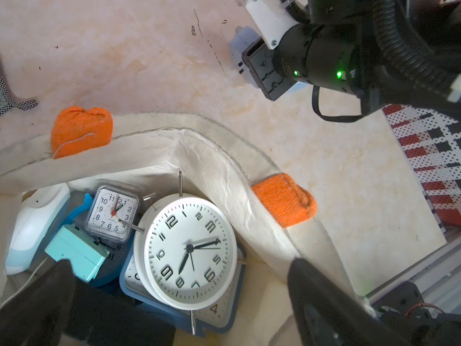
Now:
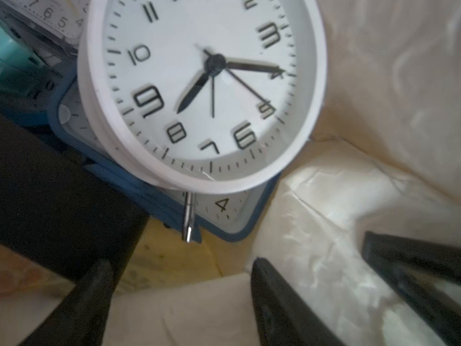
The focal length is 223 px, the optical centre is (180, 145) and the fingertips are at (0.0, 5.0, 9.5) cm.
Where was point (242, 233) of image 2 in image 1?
[228, 325]
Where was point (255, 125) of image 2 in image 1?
[213, 268]
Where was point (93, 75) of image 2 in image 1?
[145, 269]
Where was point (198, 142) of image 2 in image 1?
[190, 284]
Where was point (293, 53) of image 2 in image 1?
[223, 230]
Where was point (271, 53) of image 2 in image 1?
[213, 233]
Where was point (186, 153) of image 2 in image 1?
[185, 291]
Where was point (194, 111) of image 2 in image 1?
[186, 270]
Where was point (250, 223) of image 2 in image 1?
[231, 317]
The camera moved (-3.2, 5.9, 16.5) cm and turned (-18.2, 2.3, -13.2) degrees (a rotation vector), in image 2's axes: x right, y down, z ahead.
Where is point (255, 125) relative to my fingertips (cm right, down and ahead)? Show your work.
Same point in image 1: (213, 268)
Lens distortion: small
With the camera's turn undone = (213, 268) rotated by (18.2, -2.3, 13.2) degrees = (183, 190)
Shift in x = 183 − 255 = -72 px
Pixels from centre = 183 − 180 = 3 px
Depth = (focal length × move right − pixels from centre × move ahead) ÷ shift = (223 × (-3.2) − 3 × 16.5) ÷ (-72) = (-713.6 − 49.5) ÷ (-72) = -763.1 ÷ (-72) = 10.6 cm
Right of the camera = (x − centre x) × depth ÷ focal length = (255 − 180) × 10.6 ÷ 223 = 3.6 cm
Down from the camera = (y − centre y) × depth ÷ focal length = (125 − 145) × 10.6 ÷ 223 = -1.0 cm
From the fingertips = (right, down, depth) − fingertips = (3.6, -1.0, 10.6) − (0.0, 5.0, 9.5) = (3.6, -6.0, 1.1) cm
Between the fingers? no
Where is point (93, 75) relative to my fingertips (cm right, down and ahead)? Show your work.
Same point in image 1: (145, 269)
Lens distortion: small, but non-square pixels can throw off triangulation
Depth by eye ≈ 7.8 cm
Right of the camera ≈ -3.0 cm
Down from the camera ≈ -2.3 cm
From the fingertips = (right, down, depth) − fingertips = (-3.0, -2.3, 7.8) − (0.0, 5.0, 9.5) = (-3.0, -7.3, -1.7) cm
Between the fingers? no
